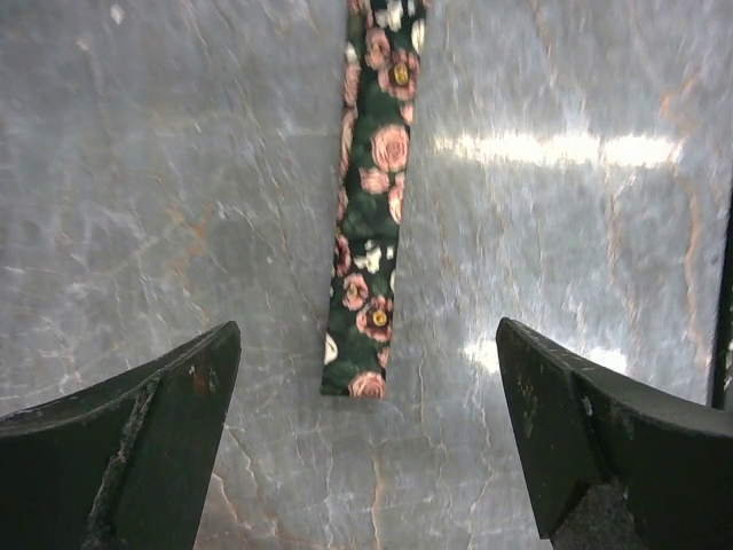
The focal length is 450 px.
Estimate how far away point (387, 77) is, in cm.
23.8
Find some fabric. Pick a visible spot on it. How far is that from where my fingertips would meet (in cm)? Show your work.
Where the fingertips would meet: at (368, 332), depth ≈ 14.9 cm
Fabric: at (385, 37), depth ≈ 23.7 cm
Forward = object depth - fingertip depth = 23.7 - 14.9 = 8.8 cm
Right of the fingertips ≈ 0.8 cm
Down from the fingertips ≈ -14.6 cm
Distance = sqrt(forward^2 + right^2 + down^2) = sqrt(8.8^2 + 0.8^2 + (-14.6)^2) = 17.1 cm
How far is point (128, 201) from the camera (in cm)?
26.5
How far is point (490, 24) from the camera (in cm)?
24.5
